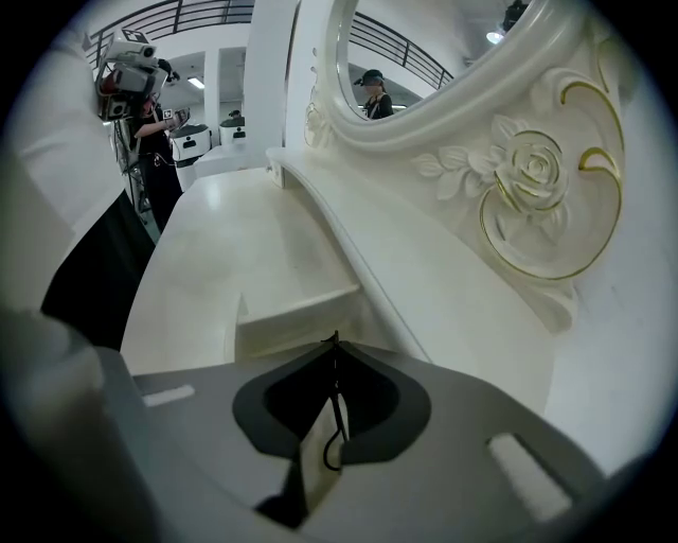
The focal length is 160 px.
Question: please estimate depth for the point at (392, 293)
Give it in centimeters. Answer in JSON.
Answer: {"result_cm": 10.4}

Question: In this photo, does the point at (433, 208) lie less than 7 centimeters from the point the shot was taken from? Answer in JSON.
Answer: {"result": false}

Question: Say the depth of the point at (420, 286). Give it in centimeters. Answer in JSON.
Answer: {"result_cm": 10.9}

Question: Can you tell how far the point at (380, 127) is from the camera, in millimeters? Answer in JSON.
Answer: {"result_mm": 185}

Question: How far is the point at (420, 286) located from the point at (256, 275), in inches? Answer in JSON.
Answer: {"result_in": 7.8}

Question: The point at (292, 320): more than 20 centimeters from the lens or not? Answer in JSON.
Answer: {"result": false}

